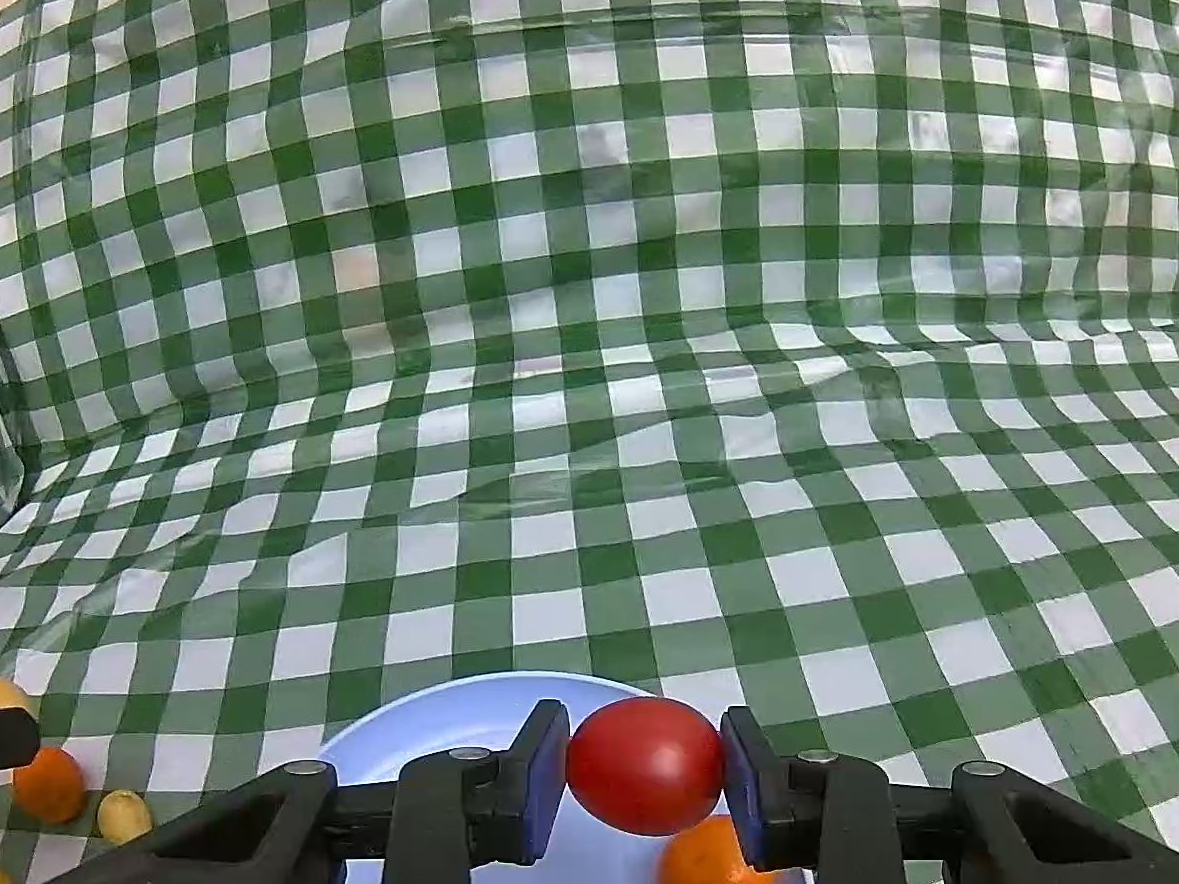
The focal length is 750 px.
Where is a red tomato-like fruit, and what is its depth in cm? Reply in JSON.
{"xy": [643, 758], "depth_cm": 12.8}
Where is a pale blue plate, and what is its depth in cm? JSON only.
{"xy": [593, 875], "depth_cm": 24.7}
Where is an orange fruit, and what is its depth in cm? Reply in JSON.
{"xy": [704, 875], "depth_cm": 21.8}
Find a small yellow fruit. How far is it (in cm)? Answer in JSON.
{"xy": [121, 817], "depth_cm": 24.8}
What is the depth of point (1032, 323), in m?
0.54
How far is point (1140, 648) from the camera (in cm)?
30.2
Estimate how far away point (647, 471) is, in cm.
42.0
